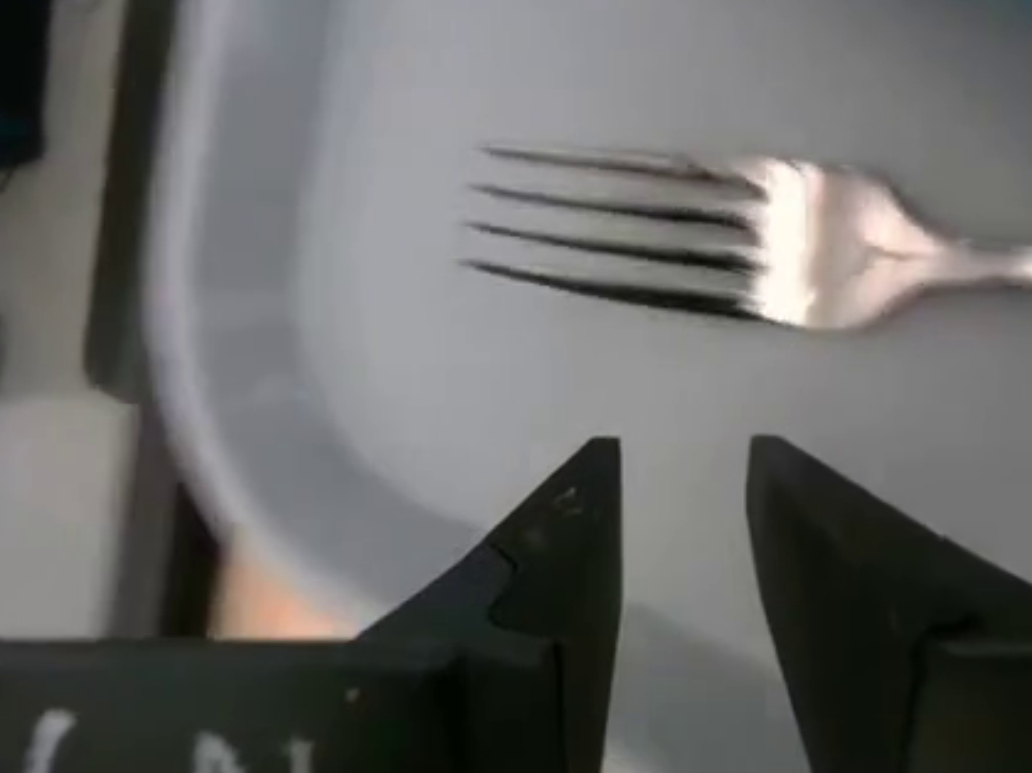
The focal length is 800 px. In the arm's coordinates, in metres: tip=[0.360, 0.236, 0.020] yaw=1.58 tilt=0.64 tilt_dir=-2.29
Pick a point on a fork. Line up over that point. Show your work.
Fork: pixel (806, 247)
Spot straight below the gripper: (743, 468)
Error right in the picture ≈ 0.011 m
Error up in the picture ≈ 0.035 m
Picture right, in the arm's axes = (cos(yaw), sin(yaw)) = (cos(1.58), sin(1.58)) = (-0.009, 1.000)
Picture up, in the arm's axes = (-sin(yaw), cos(yaw)) = (-1.000, -0.009)
Move = error right × picture right + error up × picture up = 0.011 × (-0.009, 1.000) + 0.035 × (-1.000, -0.009) = (-0.035, 0.011) m
Goal = tip + move = (0.360, 0.236) + (-0.035, 0.011) = (0.325, 0.247) m
Length of the move = √((-0.035)² + 0.011²) = 0.037 m
Lined up already (within 0.02 m)? 0.037 ≥ 0.02, so no
